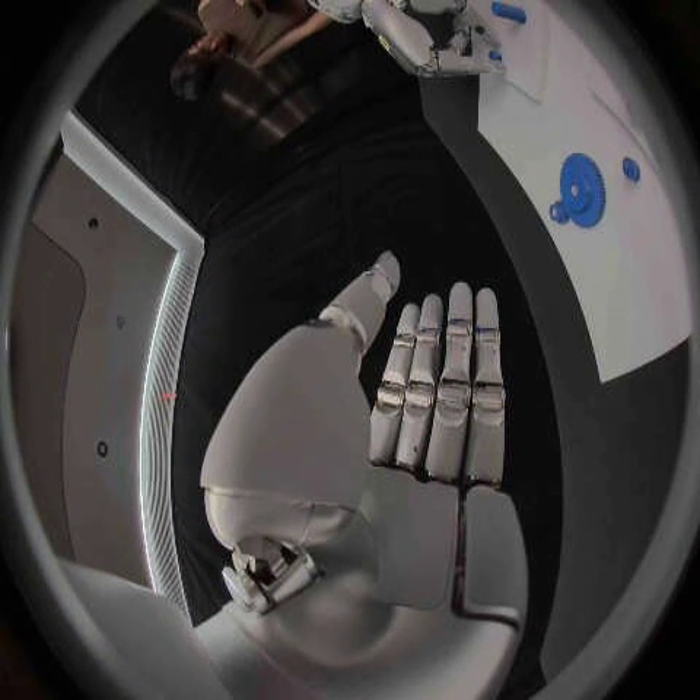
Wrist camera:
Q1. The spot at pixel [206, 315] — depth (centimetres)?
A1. Somewhere near 119.9 centimetres.

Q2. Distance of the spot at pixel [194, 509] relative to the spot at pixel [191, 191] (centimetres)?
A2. Approximately 198.1 centimetres.

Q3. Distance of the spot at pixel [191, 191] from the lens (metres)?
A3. Its depth is about 1.193 metres.

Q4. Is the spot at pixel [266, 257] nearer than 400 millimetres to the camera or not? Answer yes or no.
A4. no

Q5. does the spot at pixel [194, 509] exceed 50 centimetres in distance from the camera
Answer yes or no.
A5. yes

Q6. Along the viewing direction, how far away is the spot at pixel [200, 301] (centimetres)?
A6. Depth: 133.8 centimetres.

